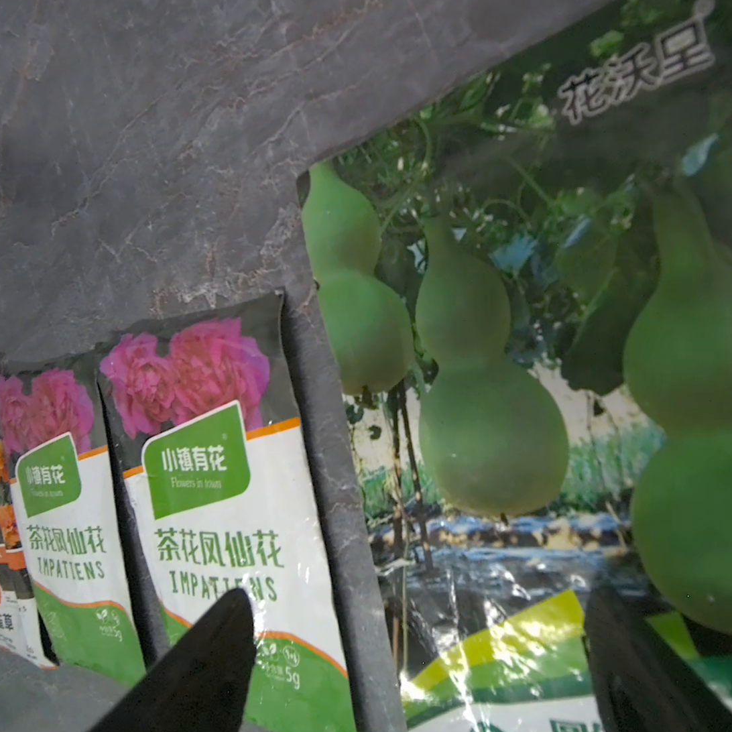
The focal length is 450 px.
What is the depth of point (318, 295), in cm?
13.8
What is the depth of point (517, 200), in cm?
10.5
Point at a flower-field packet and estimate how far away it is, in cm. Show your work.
Pixel: (48, 397)
Edge pixels: (42, 365), (91, 669)
Size in pixels = sqrt((91 - 42)^2 + (669 - 365)^2) = 308 px
True size ≈ 14.8 cm
Depth = focal length * true size / size in pixels = 450 * 14.8 / 308 = 21.6 cm
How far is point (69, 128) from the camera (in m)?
0.19
